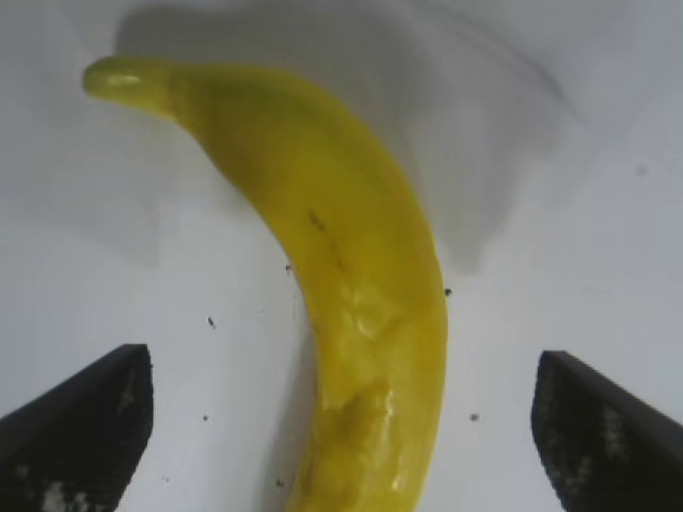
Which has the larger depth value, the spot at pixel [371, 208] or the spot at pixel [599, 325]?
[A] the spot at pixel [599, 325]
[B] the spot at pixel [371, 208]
[A]
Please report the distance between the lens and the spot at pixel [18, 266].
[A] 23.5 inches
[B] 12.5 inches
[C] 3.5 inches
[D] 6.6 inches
[D]
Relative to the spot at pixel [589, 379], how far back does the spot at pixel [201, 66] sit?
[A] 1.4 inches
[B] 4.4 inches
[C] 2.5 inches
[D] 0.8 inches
[A]
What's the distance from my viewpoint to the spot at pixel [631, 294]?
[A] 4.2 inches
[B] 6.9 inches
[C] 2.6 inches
[B]
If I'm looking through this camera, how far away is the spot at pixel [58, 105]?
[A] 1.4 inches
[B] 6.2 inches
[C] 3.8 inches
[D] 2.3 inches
[B]
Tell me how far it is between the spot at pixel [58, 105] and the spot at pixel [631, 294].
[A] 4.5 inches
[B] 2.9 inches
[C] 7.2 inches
[C]
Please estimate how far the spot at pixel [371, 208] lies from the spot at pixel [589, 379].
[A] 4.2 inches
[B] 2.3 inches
[B]
